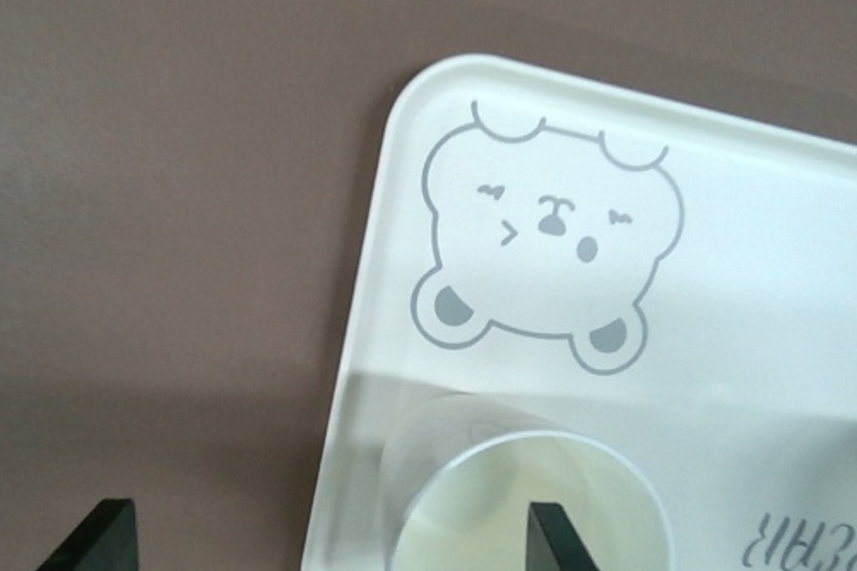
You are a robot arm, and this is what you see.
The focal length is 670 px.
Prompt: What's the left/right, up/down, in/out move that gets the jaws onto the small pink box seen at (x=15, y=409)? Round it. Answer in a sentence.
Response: I don't see any small pink box in this image.

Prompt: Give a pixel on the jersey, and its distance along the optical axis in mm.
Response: I can't find the jersey in this picture.

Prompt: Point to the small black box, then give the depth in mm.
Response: I can't answer that: there isn't a small black box in the photo.

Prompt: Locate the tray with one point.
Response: (x=777, y=300)

